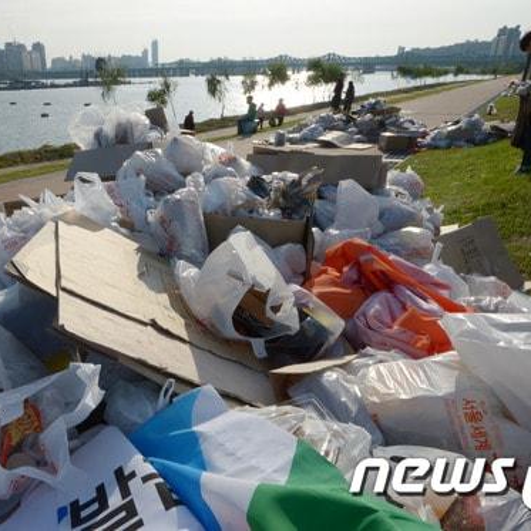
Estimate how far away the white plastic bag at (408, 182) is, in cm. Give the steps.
Edges: (388, 172), (424, 191)
Real span: about 29.6 cm
Apparent span = sqrt((424 - 388)^2 + (191 - 172)^2) = 41 px
Focal length: about 530 px
Distance = focal length * real span / apparent span = 530 * 29.6 / 41 = 382.6 cm
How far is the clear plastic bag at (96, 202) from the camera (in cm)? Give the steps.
Edges: (78, 173), (110, 225)
Real span: about 31.2 cm
Apparent span = sqrt((110 - 78)^2 + (225 - 173)^2) = 61 px
Distance = focal length * real span / apparent span = 530 * 31.2 / 61 = 271.1 cm
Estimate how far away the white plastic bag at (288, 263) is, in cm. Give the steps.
Edges: (290, 243), (290, 282)
Real span: about 19.2 cm
Apparent span = 282 - 243 = 39 px
Distance = focal length * real span / apparent span = 530 * 19.2 / 39 = 260.9 cm
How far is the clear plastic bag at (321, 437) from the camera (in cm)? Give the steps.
Edges: (238, 407), (350, 477)
Real span: about 35.6 cm
Apparent span = sqrt((350 - 238)^2 + (477 - 407)^2) = 132 px
Distance = focal length * real span / apparent span = 530 * 35.6 / 132 = 142.9 cm
